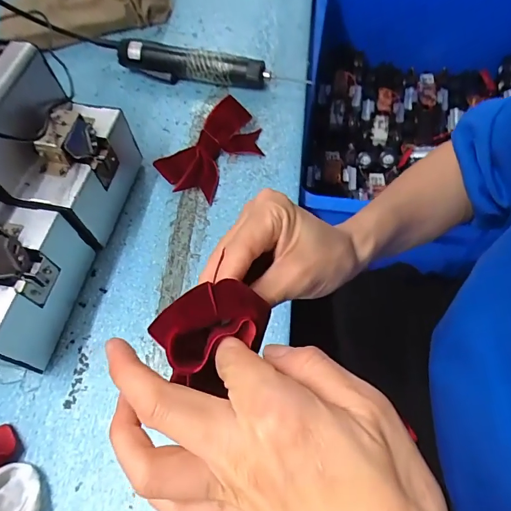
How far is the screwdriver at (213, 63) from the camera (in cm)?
51.1
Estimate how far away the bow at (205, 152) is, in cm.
45.1
